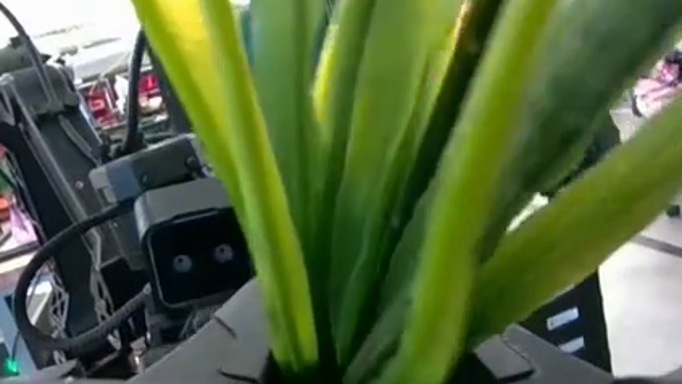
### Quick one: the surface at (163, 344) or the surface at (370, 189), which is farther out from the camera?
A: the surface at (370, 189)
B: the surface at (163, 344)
B

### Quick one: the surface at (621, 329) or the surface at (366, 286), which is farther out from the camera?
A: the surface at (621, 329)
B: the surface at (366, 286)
A

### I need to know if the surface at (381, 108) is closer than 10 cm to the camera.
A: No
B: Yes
B

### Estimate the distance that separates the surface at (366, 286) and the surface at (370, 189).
1.4 cm

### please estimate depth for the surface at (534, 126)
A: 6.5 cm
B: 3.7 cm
A

